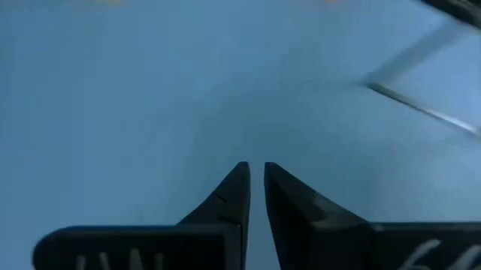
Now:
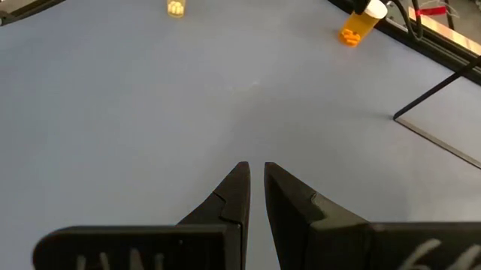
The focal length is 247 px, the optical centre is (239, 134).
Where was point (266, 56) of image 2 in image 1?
[217, 35]
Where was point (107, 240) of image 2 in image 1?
on the gripper
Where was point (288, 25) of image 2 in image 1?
out of view
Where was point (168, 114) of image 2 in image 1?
[117, 136]
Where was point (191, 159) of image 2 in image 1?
[150, 182]
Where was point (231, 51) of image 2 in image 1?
[177, 37]
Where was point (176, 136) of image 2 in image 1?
[131, 159]
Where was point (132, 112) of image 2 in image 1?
[78, 144]
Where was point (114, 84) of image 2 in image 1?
[49, 114]
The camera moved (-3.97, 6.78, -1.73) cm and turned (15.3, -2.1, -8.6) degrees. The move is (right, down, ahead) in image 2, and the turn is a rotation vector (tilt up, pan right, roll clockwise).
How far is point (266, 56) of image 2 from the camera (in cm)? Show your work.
Match in image 1: (217, 35)
Lens distortion: small
Without the rotation = (217, 35) rotated by (-15.3, 2.1, 8.6) degrees = (237, 104)
Disparity in y = 104 − 56 = 48 px
Pixels from centre = 104 − 134 = -30 px
Depth = (focal length × move down − pixels from centre × move ahead) / disparity = (247 × 6.78 − (-30) × (-1.73)) / 48 = (1674.66 − 51.9) / 48 = 1622.76 / 48 = 33.8 cm
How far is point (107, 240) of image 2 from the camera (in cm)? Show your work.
Match in image 1: it moves with the camera, so can't triangulate
Depth by eye ≈ 3.4 cm
